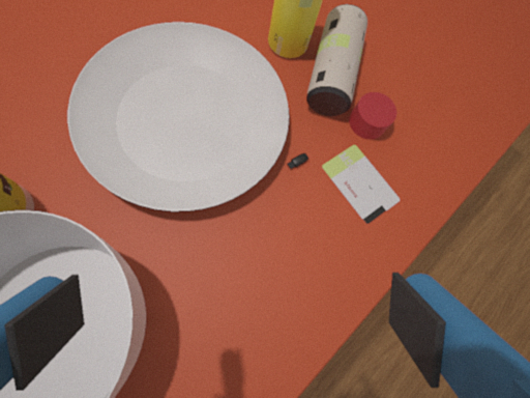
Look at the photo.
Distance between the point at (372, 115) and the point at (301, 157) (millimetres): 96
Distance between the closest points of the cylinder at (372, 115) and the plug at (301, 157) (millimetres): 73
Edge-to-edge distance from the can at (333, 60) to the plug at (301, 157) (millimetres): 57
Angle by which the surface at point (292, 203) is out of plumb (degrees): 90
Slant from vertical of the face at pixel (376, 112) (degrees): 90
